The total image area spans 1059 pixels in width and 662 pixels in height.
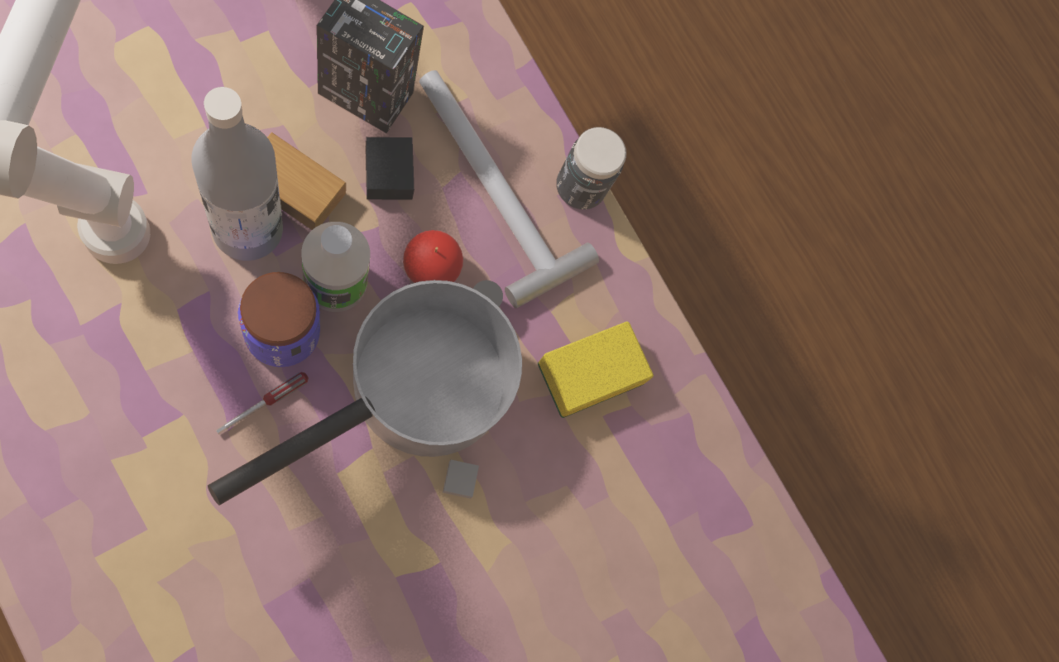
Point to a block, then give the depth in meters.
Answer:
(461, 479), 1.159 meters

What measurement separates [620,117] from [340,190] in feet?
3.30

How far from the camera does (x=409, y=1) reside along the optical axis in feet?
4.30

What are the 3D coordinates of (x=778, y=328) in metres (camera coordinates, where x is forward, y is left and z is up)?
(2.043, -0.460, 0.004)

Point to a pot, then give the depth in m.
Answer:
(414, 380), 1.191 m

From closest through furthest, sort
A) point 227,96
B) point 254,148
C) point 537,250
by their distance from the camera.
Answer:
point 227,96 → point 254,148 → point 537,250

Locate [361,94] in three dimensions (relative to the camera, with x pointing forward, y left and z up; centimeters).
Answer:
(120.6, 18.4, 25.8)

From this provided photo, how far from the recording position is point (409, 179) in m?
1.22

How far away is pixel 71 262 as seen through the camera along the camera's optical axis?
45.79 inches

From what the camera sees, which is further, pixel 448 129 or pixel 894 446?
pixel 894 446

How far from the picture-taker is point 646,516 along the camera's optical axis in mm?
1201

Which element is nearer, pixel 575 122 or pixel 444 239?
pixel 444 239

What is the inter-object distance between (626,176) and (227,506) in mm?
1160

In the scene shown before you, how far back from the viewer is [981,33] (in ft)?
7.53

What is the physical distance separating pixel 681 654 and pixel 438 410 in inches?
14.36

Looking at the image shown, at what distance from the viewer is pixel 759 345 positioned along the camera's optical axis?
2028 mm

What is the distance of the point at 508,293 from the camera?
48.22 inches

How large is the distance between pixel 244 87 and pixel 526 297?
39.9 cm

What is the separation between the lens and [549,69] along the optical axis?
2098 millimetres
